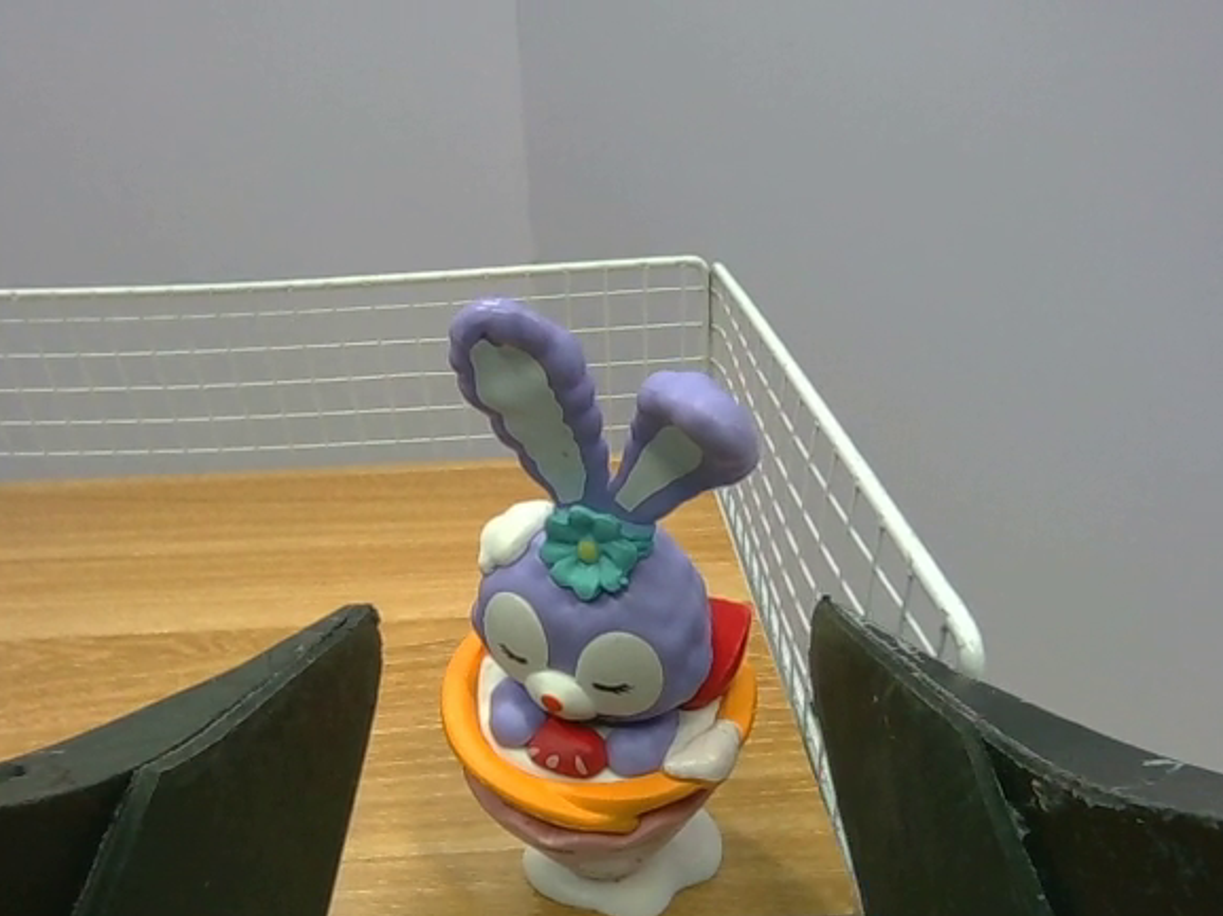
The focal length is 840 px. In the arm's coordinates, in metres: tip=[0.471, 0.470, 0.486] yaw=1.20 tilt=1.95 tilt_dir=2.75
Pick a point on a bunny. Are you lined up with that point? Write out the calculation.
Bunny: pixel (589, 612)
Where the gripper would land if it went straight down: (598, 805)
Error right in the image ≈ 0.001 m
Error up in the image ≈ -0.027 m (as if seen from straight overhead; perspective puts the point's pixel above the landing spot)
Image right, in the arm's axes = (cos(yaw), sin(yaw)) = (cos(1.20), sin(1.20)) = (0.362, 0.932)
Image up, in the arm's axes = (-sin(yaw), cos(yaw)) = (-0.932, 0.362)
Move = error right · image right + error up · image up = 0.001 · (0.362, 0.932) + (-0.027) · (-0.932, 0.362) = (0.026, -0.009) m
Target = tip + move = (0.471, 0.470) + (0.026, -0.009) = (0.497, 0.461) m
Distance to move = √(0.026² + (-0.009)²) = 0.028 m
Lined up (within 0.02 m)? 0.028 ≥ 0.02, so no
